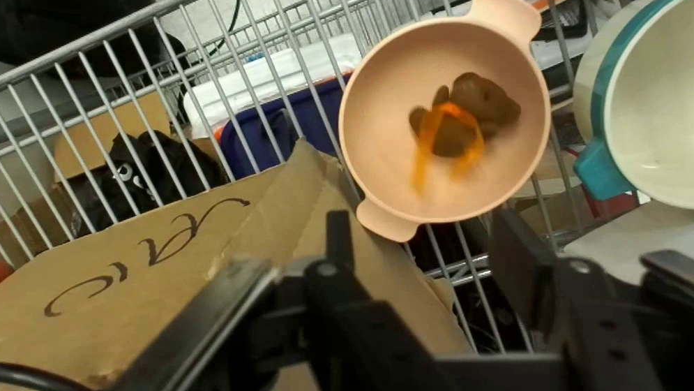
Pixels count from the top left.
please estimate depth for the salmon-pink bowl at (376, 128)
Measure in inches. approx. 13.4 in
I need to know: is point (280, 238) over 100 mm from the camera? yep
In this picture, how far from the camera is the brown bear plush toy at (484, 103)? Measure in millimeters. approx. 326 mm
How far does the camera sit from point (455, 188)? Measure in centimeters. approx. 34.1 cm
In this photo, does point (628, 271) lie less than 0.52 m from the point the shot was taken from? yep
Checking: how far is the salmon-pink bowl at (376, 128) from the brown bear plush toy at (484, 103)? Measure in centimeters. approx. 7.0 cm
